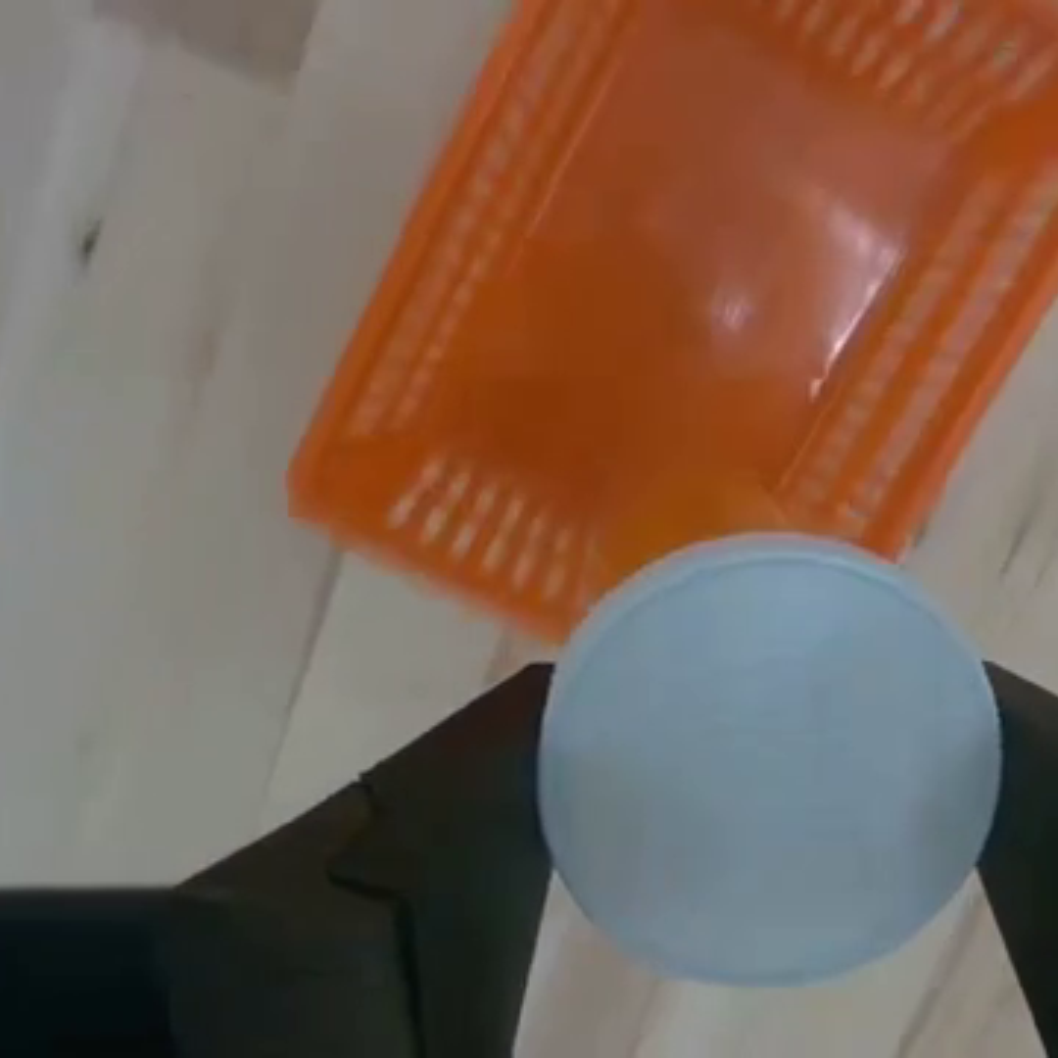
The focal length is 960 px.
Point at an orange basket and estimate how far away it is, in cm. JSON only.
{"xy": [765, 201], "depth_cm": 22.9}
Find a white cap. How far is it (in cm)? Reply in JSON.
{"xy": [771, 759], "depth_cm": 8.9}
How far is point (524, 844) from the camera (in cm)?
8.6
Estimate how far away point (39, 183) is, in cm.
21.6
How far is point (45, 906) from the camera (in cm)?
3.5
